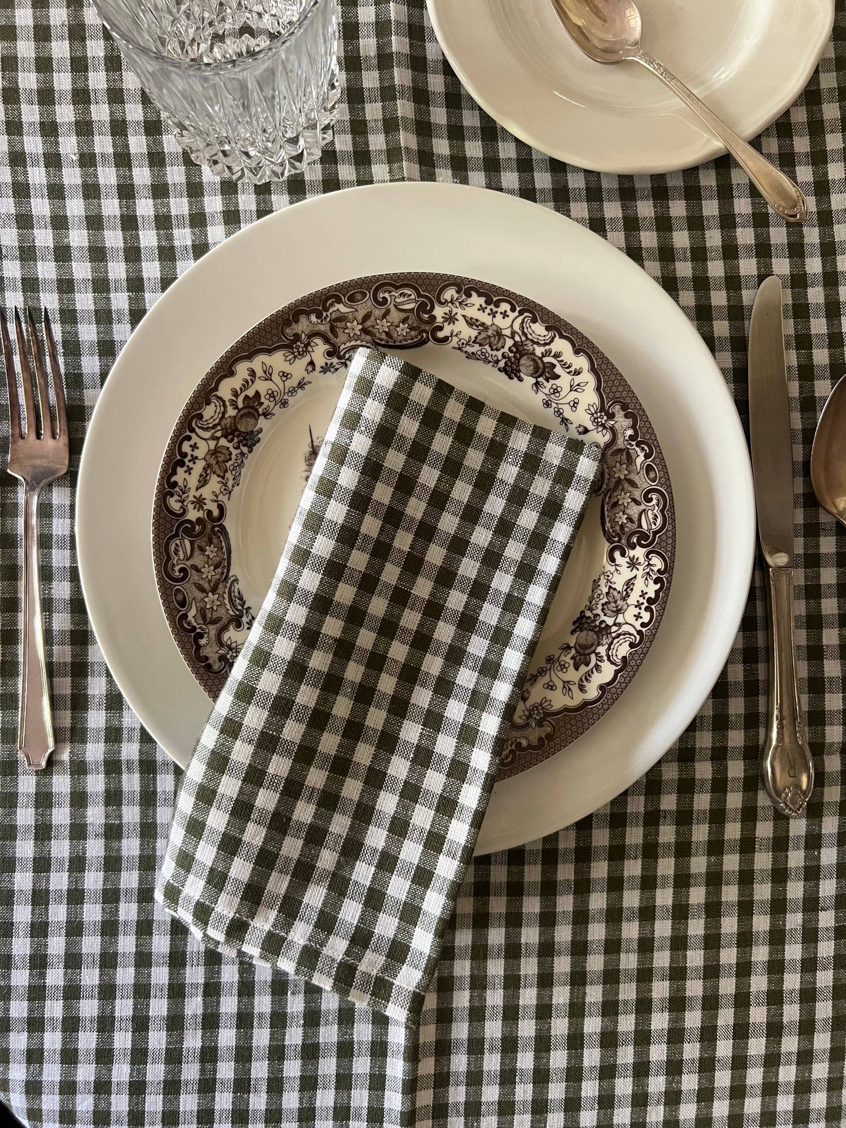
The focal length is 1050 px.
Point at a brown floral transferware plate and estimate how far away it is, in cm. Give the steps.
Position in the image: (283, 436)
Opposite edges: (175, 428), (671, 536)
Size in the image = √((671 − 175)² + (536 − 428)²) = 508 px
True size ≈ 20.9 cm
Distance from the camera = focal length × true size / size in the image = 1050 × 20.9 / 508 = 43.2 cm
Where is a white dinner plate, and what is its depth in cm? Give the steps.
Position in the image: (517, 268)
Opposite edges: (116, 370), (748, 540)
Size in the image = √((748 − 116)² + (540 − 370)²) = 654 px
True size ≈ 27.8 cm
Distance from the camera = focal length × true size / size in the image = 1050 × 27.8 / 654 = 44.6 cm
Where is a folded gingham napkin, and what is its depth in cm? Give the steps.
Position in the image: (378, 688)
Opposite edges: (283, 968), (473, 400)
Size in the image = √((473 − 283)² + (968 − 400)²) = 599 px
True size ≈ 23.6 cm
Distance from the camera = focal length × true size / size in the image = 1050 × 23.6 / 599 = 41.4 cm
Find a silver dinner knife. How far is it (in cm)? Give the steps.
Position in the image: (776, 552)
Opposite edges: (767, 281), (790, 813)
Size in the image = √((790 − 767)² + (813 − 281)²) = 532 px
True size ≈ 24.1 cm
Distance from the camera = focal length × true size / size in the image = 1050 × 24.1 / 532 = 47.6 cm
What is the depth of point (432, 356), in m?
0.44
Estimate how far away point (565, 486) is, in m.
0.42
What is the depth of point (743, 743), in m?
0.48
